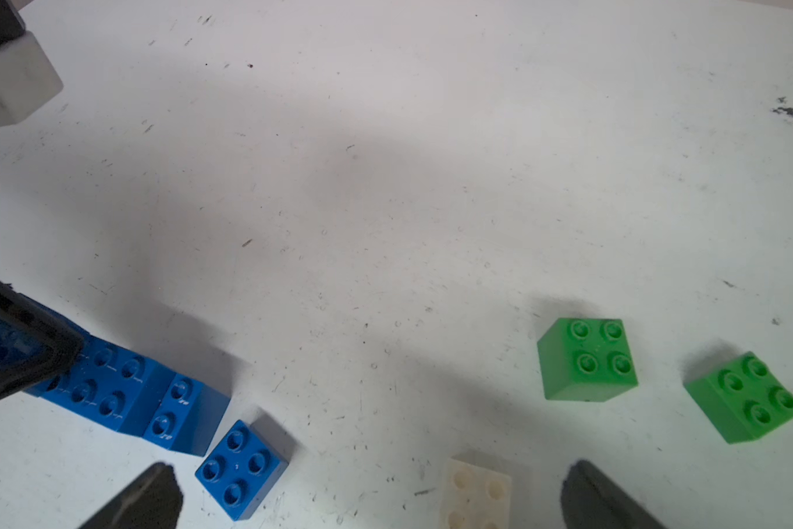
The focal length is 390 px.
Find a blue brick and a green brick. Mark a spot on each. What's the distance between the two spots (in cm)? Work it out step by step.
Blue brick: at (243, 467), depth: about 19.8 cm
Green brick: at (589, 370), depth: about 19.2 cm
Offset across the image: about 17.7 cm
Depth offset = 19.8 - 19.2 = 0.6 cm
Total distance = sqrt(offset across the image^2 + depth offset^2) = sqrt(17.7^2 + 0.6^2) = 17.7 cm
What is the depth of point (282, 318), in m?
0.256
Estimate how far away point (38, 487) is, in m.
0.218
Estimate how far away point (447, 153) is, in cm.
31.4
